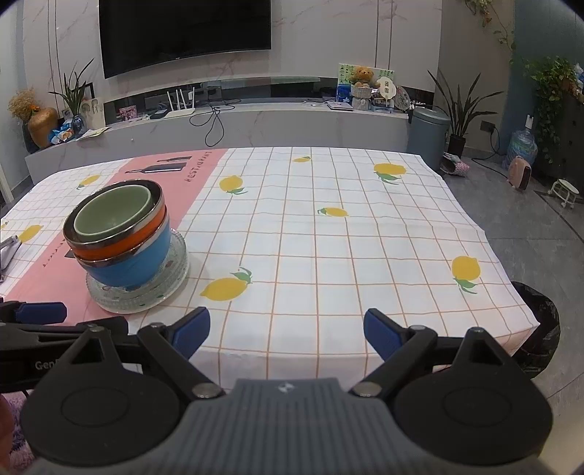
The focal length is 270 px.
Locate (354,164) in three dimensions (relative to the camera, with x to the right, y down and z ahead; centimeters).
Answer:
(13.4, -16.2, 51.1)

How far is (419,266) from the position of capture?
28.6 cm

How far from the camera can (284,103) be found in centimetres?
159.6

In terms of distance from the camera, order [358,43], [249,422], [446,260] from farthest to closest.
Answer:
[358,43], [446,260], [249,422]

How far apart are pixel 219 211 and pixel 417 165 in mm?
425

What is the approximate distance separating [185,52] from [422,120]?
1484 millimetres

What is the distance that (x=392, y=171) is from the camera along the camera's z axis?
19.23 inches

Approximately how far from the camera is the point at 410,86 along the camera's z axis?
1528mm

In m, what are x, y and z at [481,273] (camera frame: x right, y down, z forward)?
(0.239, 0.031, 0.274)

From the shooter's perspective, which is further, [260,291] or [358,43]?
[358,43]

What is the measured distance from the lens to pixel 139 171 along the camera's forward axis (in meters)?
0.517

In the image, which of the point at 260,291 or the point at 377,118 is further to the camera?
the point at 377,118

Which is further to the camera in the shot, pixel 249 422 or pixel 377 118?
pixel 377 118

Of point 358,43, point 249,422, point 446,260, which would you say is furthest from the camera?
point 358,43

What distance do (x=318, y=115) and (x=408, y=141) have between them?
1.888 feet

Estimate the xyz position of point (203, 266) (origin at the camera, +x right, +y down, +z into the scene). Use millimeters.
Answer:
(-89, 21, 290)

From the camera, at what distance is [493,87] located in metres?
1.407

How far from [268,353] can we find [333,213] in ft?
0.723

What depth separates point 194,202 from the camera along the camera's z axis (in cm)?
39.6

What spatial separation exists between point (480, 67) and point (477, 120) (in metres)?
0.450

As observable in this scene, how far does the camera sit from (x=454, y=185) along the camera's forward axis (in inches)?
54.16

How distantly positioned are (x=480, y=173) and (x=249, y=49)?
5.859 ft

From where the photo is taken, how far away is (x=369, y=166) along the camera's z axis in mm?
510
